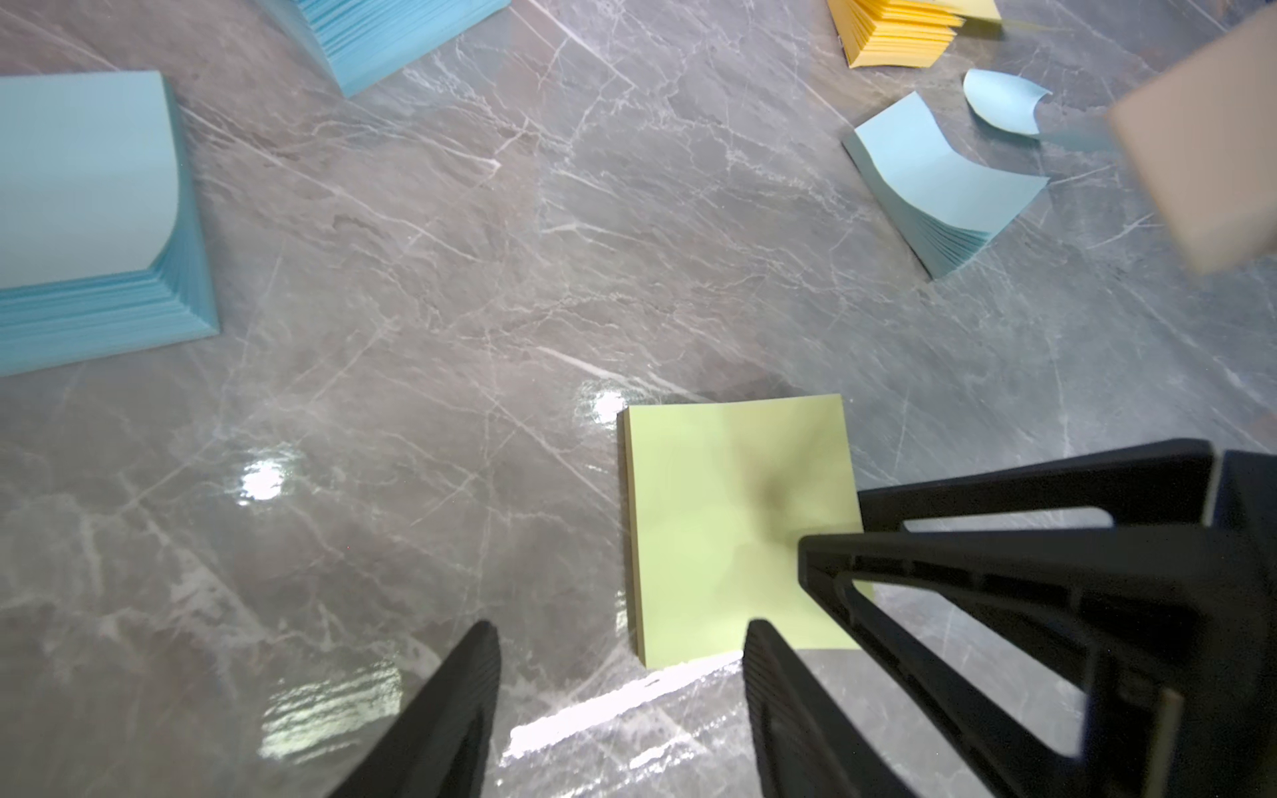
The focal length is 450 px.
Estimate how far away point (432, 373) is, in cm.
14.4
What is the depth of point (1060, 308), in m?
0.234
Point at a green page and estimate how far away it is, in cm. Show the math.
Position in the image: (742, 480)
Edges: (631, 538), (861, 524)
Span in the image = sqrt((861 - 631)^2 + (538 - 524)^2) = 230 px
Real span ≈ 7.9 cm
Distance = focal length * real span / span in the image = 450 * 7.9 / 230 = 15.5 cm
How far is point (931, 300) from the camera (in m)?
0.210
